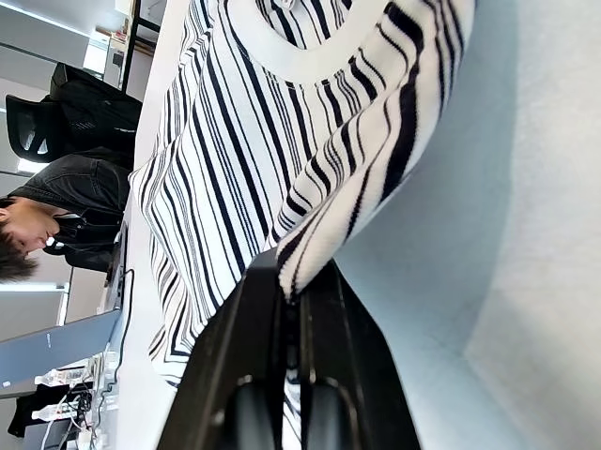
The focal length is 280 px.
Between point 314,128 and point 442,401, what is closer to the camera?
point 442,401

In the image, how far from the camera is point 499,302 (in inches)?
2.96

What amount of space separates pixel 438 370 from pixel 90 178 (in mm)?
1117

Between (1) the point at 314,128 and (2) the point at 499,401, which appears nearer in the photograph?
(2) the point at 499,401

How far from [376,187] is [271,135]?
10.1 cm

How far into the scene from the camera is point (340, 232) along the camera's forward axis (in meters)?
0.075

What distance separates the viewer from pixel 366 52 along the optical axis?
0.372 ft

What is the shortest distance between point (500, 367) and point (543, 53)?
82mm

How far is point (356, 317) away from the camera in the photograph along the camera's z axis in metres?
0.062

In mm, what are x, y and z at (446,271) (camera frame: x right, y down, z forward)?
(43, 9, 85)

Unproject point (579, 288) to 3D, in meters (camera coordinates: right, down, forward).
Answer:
(0.062, 0.011, 0.063)

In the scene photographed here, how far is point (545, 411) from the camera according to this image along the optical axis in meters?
0.066

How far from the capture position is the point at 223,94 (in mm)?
202

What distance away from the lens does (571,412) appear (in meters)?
0.062

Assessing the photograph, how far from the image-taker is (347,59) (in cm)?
12.3

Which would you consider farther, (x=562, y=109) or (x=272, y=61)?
(x=272, y=61)

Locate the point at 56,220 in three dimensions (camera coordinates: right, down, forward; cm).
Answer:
(-81.0, -6.7, 93.4)

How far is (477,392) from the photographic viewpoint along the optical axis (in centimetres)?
7.7

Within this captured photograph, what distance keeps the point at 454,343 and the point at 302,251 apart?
0.053 metres

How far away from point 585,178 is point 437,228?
3.4cm
